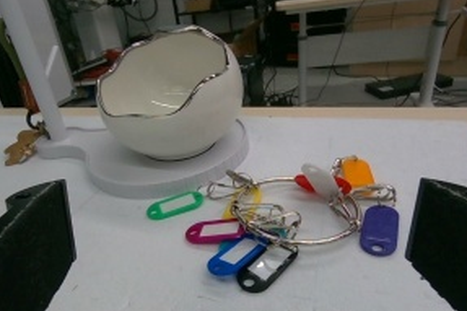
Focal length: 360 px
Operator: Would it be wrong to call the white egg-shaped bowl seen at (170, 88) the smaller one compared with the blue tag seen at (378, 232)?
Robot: yes
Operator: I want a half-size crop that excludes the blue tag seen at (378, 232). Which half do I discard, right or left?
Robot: right
